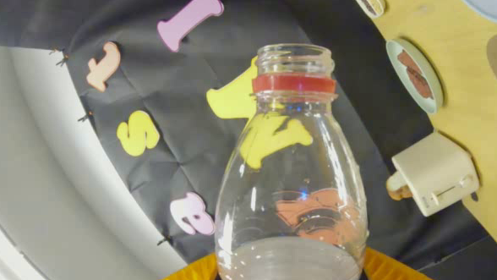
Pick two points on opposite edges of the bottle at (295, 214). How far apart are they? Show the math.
True span: about 5.5 cm
Edge pixels: (215, 214), (366, 214)
Apparent span = 366 - 215 = 151 px
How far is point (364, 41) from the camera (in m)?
0.740
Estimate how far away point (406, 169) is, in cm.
57.0
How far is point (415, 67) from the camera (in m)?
0.499
